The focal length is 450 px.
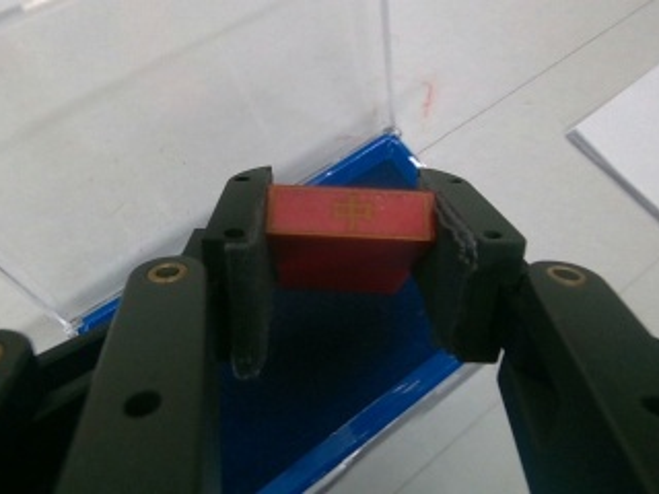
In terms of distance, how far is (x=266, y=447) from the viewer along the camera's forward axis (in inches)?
5.19

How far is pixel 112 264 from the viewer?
6.46 inches

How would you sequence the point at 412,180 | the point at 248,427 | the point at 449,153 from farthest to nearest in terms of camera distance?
1. the point at 449,153
2. the point at 412,180
3. the point at 248,427

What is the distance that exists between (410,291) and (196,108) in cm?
12.0

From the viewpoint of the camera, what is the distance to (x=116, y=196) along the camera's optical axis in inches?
6.86

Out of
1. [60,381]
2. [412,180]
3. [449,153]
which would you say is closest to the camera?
[60,381]

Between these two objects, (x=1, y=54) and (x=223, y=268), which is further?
(x=1, y=54)

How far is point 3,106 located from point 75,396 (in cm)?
17.9

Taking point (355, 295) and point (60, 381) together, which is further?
point (355, 295)

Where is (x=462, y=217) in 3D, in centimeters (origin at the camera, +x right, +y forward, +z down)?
(2.6, 8.9, -0.6)

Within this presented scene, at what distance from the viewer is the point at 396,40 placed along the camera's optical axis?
212 mm

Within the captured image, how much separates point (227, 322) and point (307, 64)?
0.506ft

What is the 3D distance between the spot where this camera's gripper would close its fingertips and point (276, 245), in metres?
0.015

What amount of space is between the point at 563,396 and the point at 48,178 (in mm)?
190

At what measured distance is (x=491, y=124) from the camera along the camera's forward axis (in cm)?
19.7

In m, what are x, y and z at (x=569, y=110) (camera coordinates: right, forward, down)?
(0.107, 0.202, -0.061)

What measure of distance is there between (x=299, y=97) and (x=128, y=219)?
89 millimetres

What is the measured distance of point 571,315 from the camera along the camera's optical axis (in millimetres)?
69

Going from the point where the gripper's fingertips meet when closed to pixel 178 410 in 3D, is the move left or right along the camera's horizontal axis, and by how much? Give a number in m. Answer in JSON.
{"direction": "left", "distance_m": 0.018}

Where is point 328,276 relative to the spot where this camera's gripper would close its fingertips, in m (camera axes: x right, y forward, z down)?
(-0.001, 0.010, 0.012)

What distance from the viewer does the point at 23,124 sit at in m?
0.184

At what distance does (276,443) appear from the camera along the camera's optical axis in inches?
5.22

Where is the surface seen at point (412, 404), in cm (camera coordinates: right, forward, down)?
(2.6, 13.8, 4.8)

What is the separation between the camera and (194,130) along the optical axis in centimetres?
18.8

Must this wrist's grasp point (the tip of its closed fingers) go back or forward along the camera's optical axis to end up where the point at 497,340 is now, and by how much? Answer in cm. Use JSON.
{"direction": "back", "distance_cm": 1.9}

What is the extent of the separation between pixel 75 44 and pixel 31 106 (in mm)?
37

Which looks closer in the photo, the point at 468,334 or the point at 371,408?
the point at 468,334
